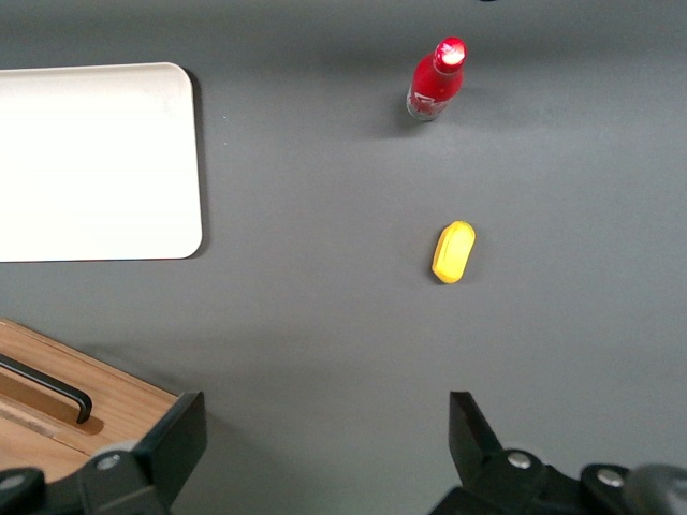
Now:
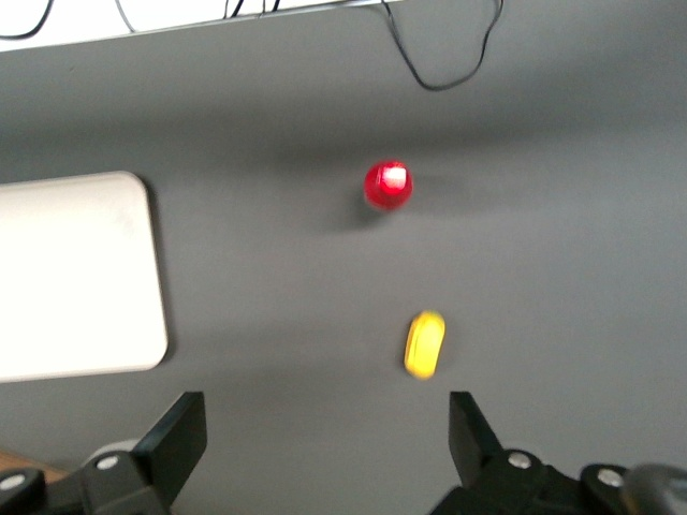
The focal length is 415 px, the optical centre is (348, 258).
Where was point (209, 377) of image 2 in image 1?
[241, 272]
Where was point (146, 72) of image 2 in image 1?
out of view
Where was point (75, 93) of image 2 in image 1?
out of view
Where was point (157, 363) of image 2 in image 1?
[190, 254]
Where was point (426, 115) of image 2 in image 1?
[474, 26]
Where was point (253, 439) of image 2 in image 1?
[279, 336]
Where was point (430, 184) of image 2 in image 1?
[472, 95]
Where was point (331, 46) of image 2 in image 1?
out of view
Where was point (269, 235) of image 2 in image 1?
[310, 136]
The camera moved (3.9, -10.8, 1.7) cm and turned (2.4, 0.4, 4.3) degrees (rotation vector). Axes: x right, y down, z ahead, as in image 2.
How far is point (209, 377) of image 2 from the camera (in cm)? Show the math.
Match in image 1: (241, 272)
Lens distortion: small
Without the rotation = (241, 272) rotated by (-2.4, -0.4, -4.3) degrees = (240, 298)
Parallax in y = 298 - 377 = -79 px
Pixels from centre = 298 - 258 = 40 px
Depth = (focal length × move down - pixels from centre × move ahead) / parallax = (415 × (-10.8) - 40 × 1.7) / (-79) = (-4482 - 68) / (-79) = -4550 / (-79) = 57.6 cm
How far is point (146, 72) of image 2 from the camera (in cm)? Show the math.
Match in image 1: out of view, so can't triangulate
Depth by eye ≈ 54.1 cm
